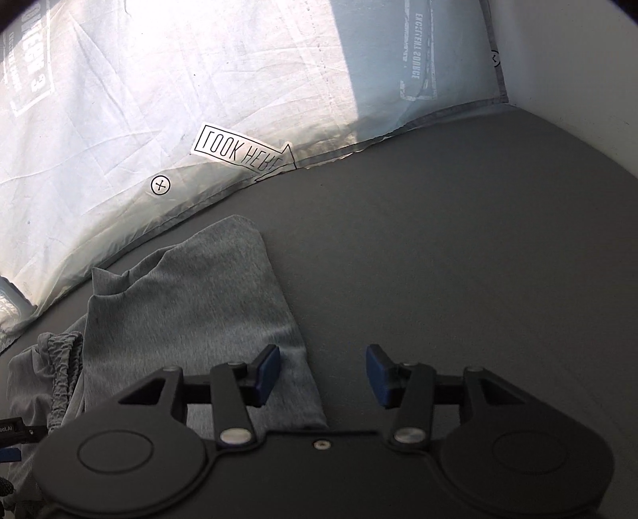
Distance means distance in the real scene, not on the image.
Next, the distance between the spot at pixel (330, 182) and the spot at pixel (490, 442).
288 millimetres

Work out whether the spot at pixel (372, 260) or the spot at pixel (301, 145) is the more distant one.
the spot at pixel (301, 145)

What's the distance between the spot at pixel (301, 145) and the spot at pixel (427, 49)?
205 millimetres

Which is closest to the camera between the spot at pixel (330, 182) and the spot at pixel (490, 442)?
the spot at pixel (490, 442)

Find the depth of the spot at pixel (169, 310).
230 millimetres

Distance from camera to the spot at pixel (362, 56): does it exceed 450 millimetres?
no

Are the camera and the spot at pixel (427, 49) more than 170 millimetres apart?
yes

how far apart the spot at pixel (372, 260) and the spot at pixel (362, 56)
248 millimetres

